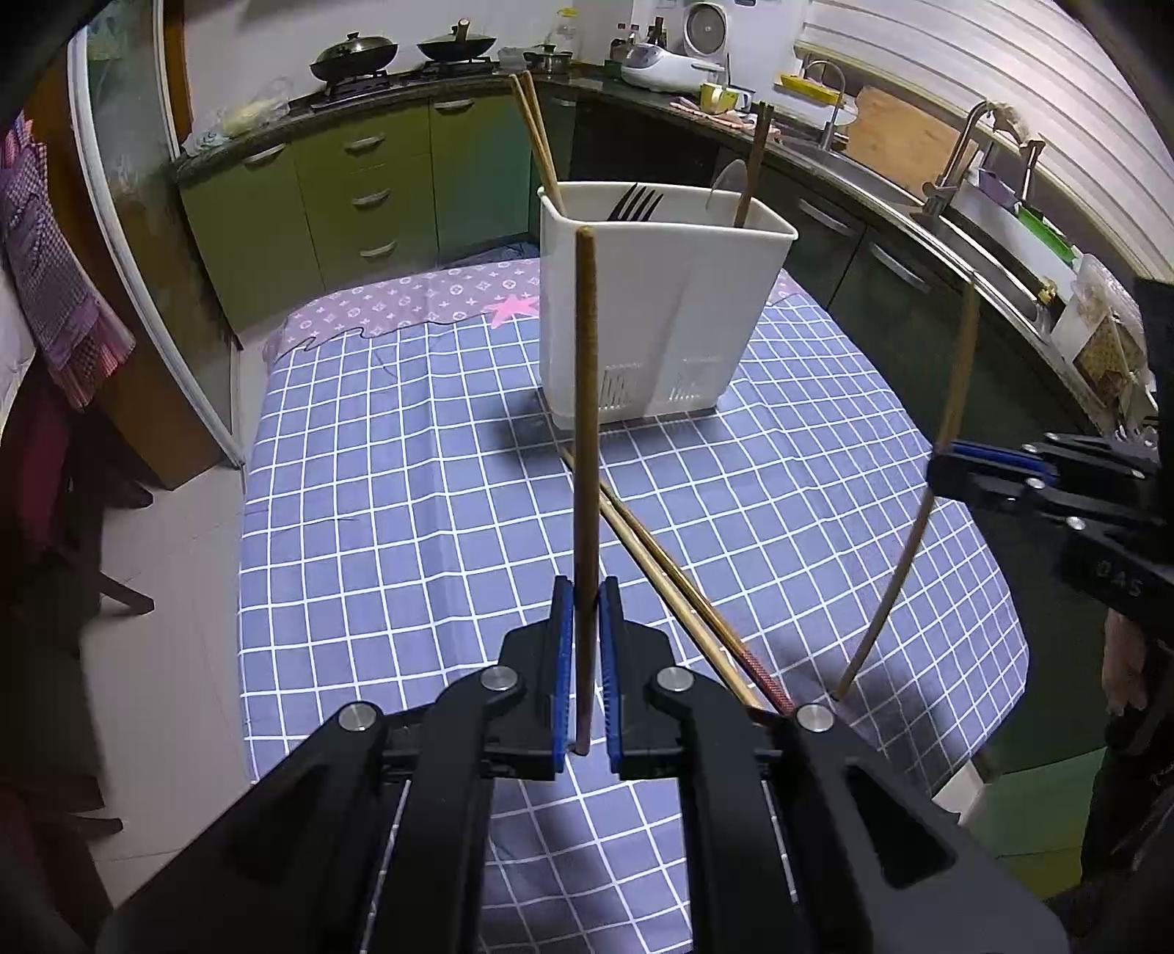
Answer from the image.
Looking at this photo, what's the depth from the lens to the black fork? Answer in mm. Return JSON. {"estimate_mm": 236}
